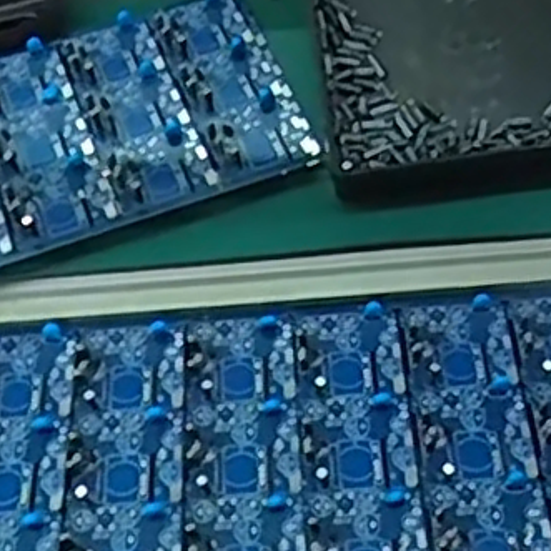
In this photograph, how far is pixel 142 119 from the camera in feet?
1.61

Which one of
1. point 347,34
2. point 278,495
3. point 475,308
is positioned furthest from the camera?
point 347,34

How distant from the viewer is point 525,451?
1.353 feet

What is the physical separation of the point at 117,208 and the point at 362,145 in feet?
0.39

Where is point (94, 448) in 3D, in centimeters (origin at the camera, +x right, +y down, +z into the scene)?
(-7.7, 7.3, 42.6)

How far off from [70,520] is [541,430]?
199 mm

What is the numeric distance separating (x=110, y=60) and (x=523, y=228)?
0.23 metres

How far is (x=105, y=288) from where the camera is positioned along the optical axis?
46.0 cm

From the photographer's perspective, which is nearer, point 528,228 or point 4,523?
point 4,523

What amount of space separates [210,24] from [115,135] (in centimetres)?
9.2

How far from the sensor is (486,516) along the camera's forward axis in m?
0.40

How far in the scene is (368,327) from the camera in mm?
452

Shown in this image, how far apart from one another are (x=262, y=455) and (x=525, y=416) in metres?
0.11

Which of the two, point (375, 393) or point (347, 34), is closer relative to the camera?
point (375, 393)

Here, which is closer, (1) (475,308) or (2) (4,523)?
(2) (4,523)

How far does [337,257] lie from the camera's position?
1.523 feet

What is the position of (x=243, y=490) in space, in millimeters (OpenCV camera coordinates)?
(-13, 88, 411)

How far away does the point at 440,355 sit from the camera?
1.442ft

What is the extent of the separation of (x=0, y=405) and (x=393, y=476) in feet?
0.57

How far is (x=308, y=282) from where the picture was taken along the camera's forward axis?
0.46m

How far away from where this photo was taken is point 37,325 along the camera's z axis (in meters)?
0.46

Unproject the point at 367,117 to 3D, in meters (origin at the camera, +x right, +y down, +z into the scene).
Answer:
(0.045, -0.078, 0.482)

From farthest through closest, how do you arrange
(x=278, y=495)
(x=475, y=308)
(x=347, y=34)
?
(x=347, y=34)
(x=475, y=308)
(x=278, y=495)
